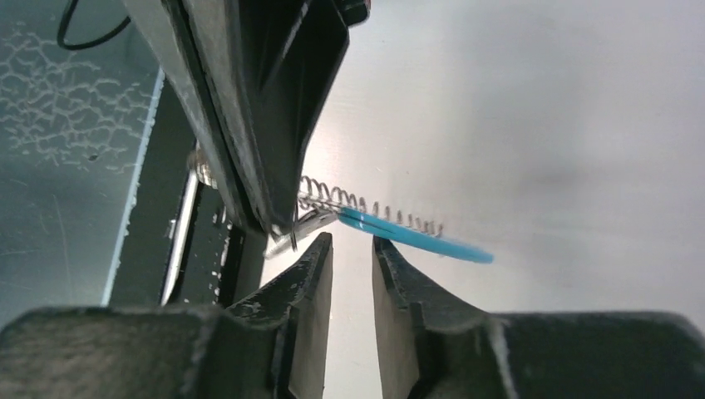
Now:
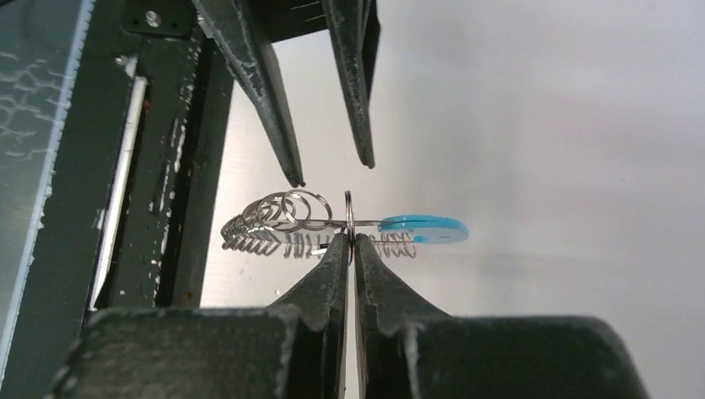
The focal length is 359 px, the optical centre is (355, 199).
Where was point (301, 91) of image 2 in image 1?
[362, 98]
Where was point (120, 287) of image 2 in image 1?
[184, 295]
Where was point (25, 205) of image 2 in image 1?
[117, 214]
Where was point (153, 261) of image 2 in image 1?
[213, 272]
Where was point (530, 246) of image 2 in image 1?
[650, 286]
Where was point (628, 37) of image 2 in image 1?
out of view
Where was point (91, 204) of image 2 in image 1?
[165, 214]
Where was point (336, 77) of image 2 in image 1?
[401, 81]
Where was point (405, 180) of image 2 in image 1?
[478, 197]
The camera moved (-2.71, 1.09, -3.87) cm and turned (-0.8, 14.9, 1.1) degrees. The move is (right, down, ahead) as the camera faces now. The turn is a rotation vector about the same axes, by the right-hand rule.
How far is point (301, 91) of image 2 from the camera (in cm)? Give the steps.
In image 1: (362, 98)
Lens distortion: small
Corrected for the turn = (362, 98) rotated by (0.8, -14.9, -1.1) degrees = (265, 90)
Shift in x = 265 - 301 = -36 px
Pixels from centre = 265 - 355 = -90 px
Depth = (focal length * move right - pixels from centre * move ahead) / shift = (359 * (-2.71) - (-90) * (-3.87)) / (-36) = (-972.89 - 348.3) / (-36) = -1321.19 / (-36) = 36.7 cm
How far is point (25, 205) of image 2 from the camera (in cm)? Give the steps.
In image 1: (117, 214)
Lens distortion: small
Corrected for the turn = (117, 214) rotated by (0.8, -14.9, -1.1) degrees = (-49, 219)
Shift in x = -49 - 25 = -74 px
Pixels from centre = -49 - 355 = -404 px
Depth = (focal length * move right - pixels from centre * move ahead) / shift = (359 * (-2.71) - (-404) * (-3.87)) / (-74) = (-972.89 - 1563.48) / (-74) = -2536.37 / (-74) = 34.3 cm
